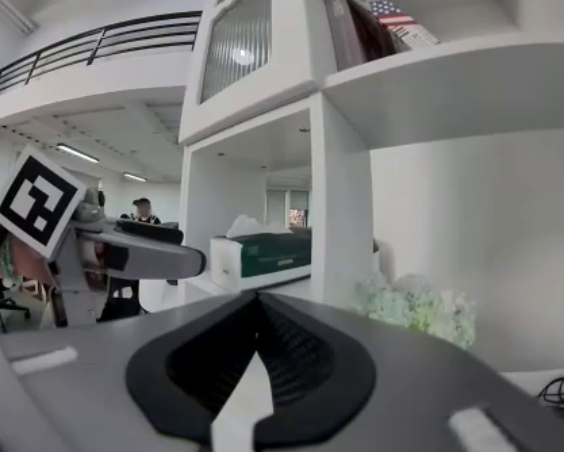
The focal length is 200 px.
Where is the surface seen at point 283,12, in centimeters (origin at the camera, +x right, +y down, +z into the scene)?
(1.1, -29.2, 19.4)

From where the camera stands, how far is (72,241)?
0.108 metres

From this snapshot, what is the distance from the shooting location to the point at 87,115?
6.524 feet

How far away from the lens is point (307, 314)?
0.087 m

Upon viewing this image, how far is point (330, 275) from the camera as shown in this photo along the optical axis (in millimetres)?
204

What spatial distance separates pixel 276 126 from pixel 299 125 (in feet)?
0.101

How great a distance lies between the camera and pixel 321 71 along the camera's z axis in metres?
0.188

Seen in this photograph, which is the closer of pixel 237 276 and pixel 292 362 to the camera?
pixel 292 362

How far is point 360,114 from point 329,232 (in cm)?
16.4

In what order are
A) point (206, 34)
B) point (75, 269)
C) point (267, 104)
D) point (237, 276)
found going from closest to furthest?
point (75, 269) < point (267, 104) < point (237, 276) < point (206, 34)

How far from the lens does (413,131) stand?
28.1 cm

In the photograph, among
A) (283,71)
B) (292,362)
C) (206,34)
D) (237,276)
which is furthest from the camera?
(206,34)

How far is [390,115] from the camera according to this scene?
0.768ft

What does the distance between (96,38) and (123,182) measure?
14.724 ft

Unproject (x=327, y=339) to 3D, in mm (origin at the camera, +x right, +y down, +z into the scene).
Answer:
(17, 40, 69)

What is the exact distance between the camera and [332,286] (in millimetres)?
207

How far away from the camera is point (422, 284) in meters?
0.239

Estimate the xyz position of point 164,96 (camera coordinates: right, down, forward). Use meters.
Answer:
(-1.234, -1.348, 1.670)

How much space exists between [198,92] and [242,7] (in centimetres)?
19.6

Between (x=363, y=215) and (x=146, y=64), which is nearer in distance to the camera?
(x=363, y=215)

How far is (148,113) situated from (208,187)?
9.247ft

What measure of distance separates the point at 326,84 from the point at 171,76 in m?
2.127

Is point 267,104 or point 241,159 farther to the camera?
point 241,159
